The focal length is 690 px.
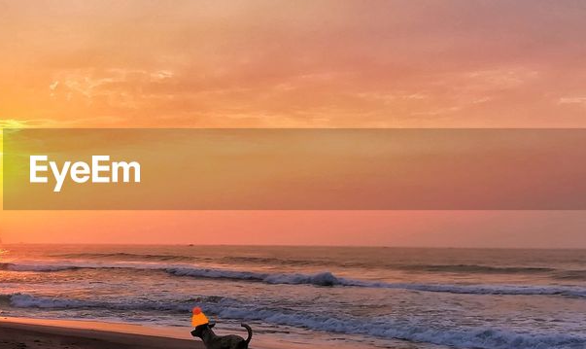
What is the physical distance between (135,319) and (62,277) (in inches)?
721

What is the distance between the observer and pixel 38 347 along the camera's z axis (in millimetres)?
12680

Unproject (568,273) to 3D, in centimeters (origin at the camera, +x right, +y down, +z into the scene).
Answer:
(1624, 600, 4447)

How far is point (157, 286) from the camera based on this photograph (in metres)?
31.7

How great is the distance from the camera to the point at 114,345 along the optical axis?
547 inches

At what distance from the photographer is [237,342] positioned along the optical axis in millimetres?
9884

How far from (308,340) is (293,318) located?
3.99 metres

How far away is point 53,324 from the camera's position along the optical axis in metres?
17.9

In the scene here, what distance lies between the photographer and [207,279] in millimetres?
38811

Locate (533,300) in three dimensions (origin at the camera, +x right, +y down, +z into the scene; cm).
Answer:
(897, 484, 2799)

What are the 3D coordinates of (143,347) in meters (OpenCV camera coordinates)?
(-3.11, 3.60, 13.97)

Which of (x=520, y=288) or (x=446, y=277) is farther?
(x=446, y=277)

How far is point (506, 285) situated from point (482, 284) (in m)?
1.13

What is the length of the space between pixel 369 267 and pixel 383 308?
29.2 meters

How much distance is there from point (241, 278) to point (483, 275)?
1465 centimetres

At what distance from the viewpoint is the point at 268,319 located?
2139 cm

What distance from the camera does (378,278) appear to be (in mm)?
40705

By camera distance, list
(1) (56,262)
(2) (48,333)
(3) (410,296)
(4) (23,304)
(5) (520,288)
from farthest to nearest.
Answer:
(1) (56,262), (5) (520,288), (3) (410,296), (4) (23,304), (2) (48,333)

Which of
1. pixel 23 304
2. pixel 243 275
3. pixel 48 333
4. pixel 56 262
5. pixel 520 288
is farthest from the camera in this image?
pixel 56 262

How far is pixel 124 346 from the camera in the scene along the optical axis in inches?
546

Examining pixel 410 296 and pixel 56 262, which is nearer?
pixel 410 296

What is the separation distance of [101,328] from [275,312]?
644cm

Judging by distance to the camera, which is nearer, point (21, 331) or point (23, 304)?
point (21, 331)
